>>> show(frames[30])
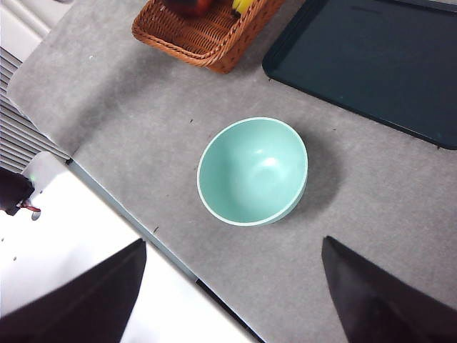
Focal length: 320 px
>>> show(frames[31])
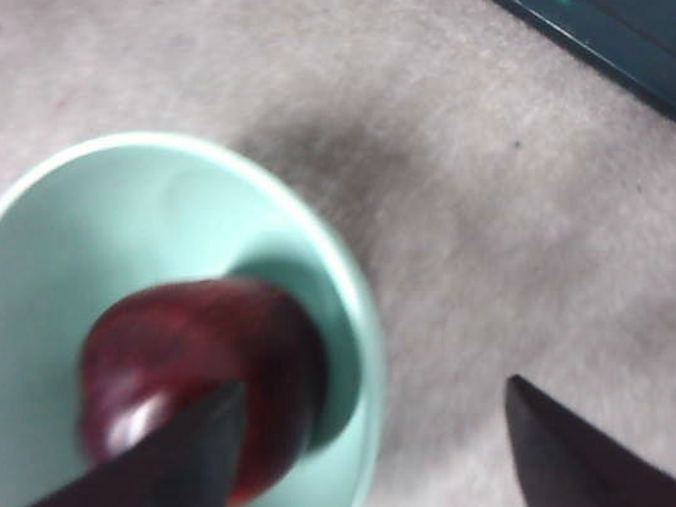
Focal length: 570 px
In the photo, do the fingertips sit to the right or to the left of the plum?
right
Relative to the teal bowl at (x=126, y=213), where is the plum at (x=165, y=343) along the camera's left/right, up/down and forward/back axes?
1.8 centimeters right / 3.3 centimeters down / 2.2 centimeters back
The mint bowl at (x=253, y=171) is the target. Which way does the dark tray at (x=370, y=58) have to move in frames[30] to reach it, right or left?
left
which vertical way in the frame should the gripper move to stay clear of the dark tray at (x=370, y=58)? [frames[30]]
down
